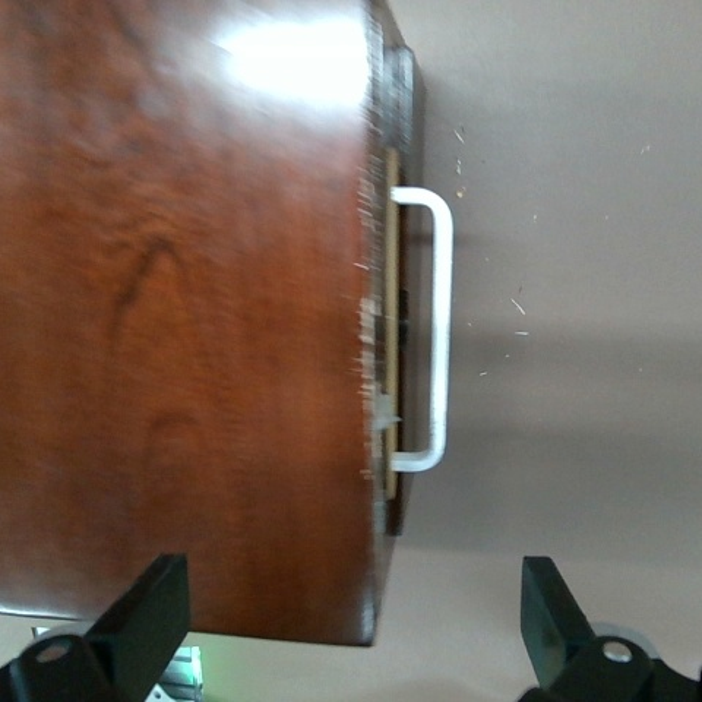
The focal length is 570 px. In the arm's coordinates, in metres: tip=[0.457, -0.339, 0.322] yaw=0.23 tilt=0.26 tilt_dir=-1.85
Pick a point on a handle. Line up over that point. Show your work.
Handle: at (407, 461)
Going straight down, the gripper lands at: (428, 310)
Gap right in the image: about -0.003 m
Gap up in the image: about -0.056 m
Image right, in the arm's axes = (cos(yaw), sin(yaw)) = (cos(0.23), sin(0.23)) = (0.974, 0.228)
Image up, in the arm's axes = (-sin(yaw), cos(yaw)) = (-0.228, 0.974)
Move = gap right * image right + gap up * image up = -0.003 * (0.974, 0.228) + (-0.056) * (-0.228, 0.974) = (0.010, -0.055) m
Target = tip + move = (0.457, -0.339) + (0.010, -0.055) = (0.467, -0.394) m
Distance to move = sqrt(0.010^2 + (-0.055)^2) = 0.056 m
Lined up to begin with (within 0.02 m)? 0.056 >= 0.02, so no
